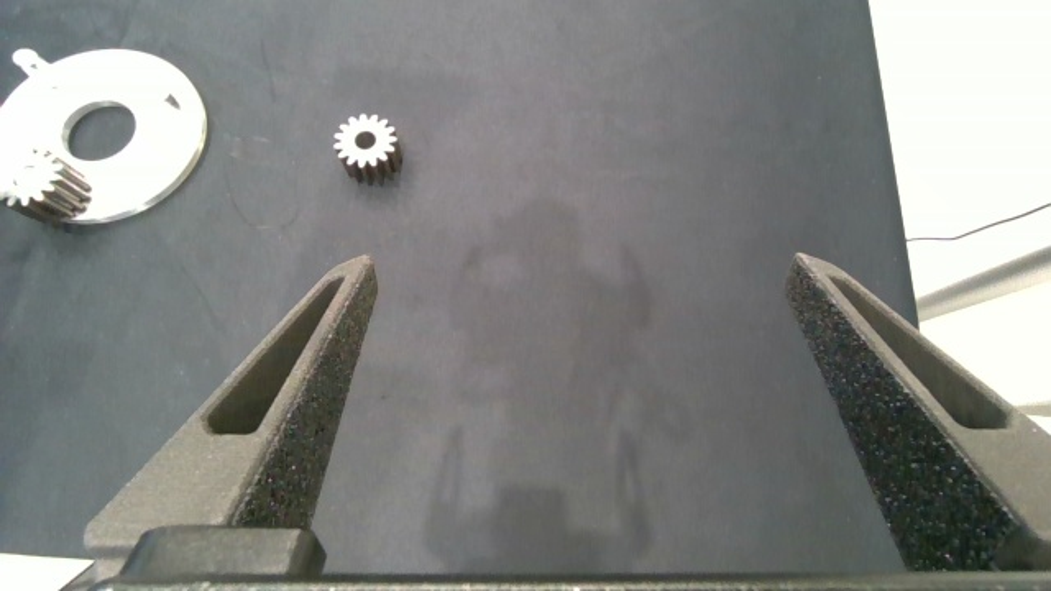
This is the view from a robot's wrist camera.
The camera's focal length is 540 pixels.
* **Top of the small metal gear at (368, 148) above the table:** 2.7 cm
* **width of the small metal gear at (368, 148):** 4.2 cm
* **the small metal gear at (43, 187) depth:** 33.1 cm
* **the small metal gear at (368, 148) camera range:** 37.2 cm
